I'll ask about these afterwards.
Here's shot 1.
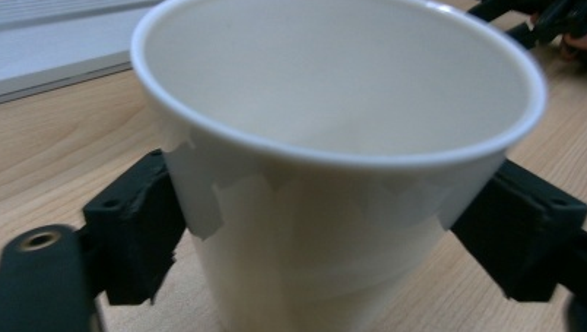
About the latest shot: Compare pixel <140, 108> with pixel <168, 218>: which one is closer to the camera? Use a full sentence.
Comparing pixel <140, 108> with pixel <168, 218>, the nearer to the camera is pixel <168, 218>.

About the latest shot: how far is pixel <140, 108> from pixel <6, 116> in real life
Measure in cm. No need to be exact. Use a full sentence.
Taking depth into account, pixel <6, 116> and pixel <140, 108> are 8 cm apart.

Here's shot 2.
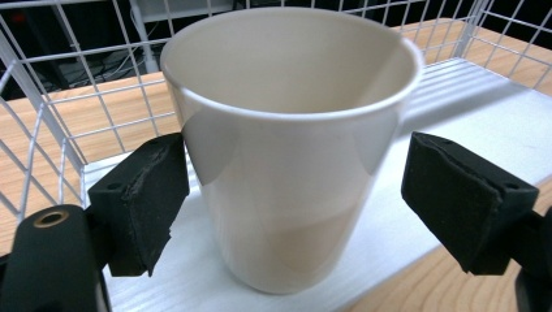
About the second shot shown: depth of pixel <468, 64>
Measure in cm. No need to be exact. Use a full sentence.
The camera sees pixel <468, 64> at a depth of 31 cm.

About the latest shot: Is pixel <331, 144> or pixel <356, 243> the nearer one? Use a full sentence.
Between pixel <331, 144> and pixel <356, 243>, the one more in the foreground is pixel <331, 144>.

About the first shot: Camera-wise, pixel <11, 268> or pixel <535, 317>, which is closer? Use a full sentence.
Of the two, pixel <11, 268> and pixel <535, 317>, the one nearest the camera is pixel <11, 268>.

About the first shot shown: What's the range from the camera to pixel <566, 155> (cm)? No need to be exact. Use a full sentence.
The estimated depth of pixel <566, 155> from the camera is 21 cm.

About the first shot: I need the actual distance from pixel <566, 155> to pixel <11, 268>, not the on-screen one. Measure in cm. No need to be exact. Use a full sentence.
The actual distance between pixel <566, 155> and pixel <11, 268> is close to 29 cm.

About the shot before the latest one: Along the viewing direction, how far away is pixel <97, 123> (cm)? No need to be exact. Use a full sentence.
The depth of pixel <97, 123> is 19 cm.

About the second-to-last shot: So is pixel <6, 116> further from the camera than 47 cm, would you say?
no

